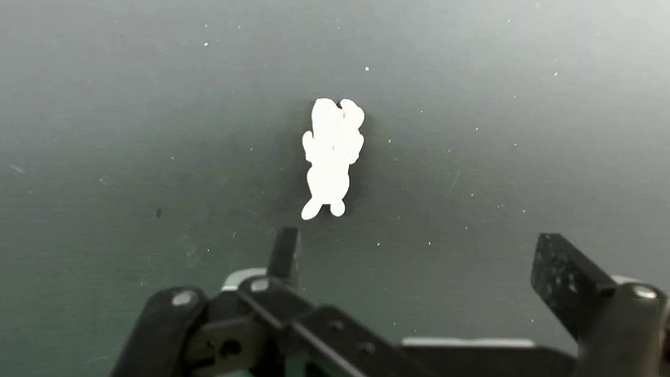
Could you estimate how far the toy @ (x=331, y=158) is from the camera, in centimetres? Roughly 33.5 centimetres.
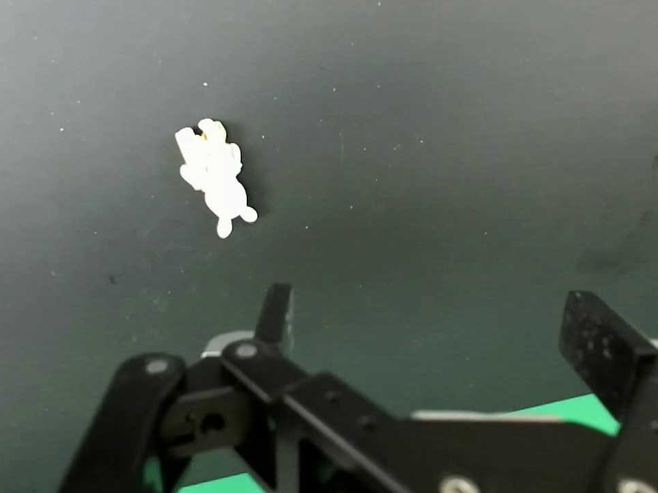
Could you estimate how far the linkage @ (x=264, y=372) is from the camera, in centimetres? Roughly 10.8 centimetres.
